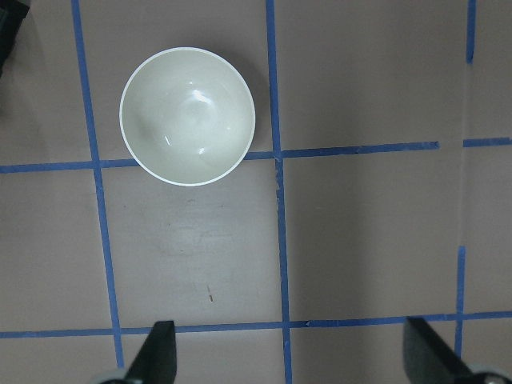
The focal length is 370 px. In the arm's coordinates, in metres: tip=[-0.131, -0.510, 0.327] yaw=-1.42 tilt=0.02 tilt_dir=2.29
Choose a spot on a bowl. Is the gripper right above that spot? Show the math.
Bowl: pixel (187, 117)
Going straight down, the gripper lands at: (272, 205)
Gap right in the image ≈ -0.108 m
Gap up in the image ≈ 0.119 m
Image right, in the arm's axes = (cos(yaw), sin(yaw)) = (cos(-1.42), sin(-1.42)) = (0.150, -0.989)
Image up, in the arm's axes = (-sin(yaw), cos(yaw)) = (0.989, 0.150)
Move = gap right × image right + gap up × image up = -0.108 × (0.150, -0.989) + 0.119 × (0.989, 0.150) = (0.101, 0.125) m
New position = tip + move = (-0.131, -0.510) + (0.101, 0.125) = (-0.030, -0.385) m
Length of the move = √(0.101² + 0.125²) = 0.161 m
Lined up (within 0.02 m)? 0.161 ≥ 0.02, so no
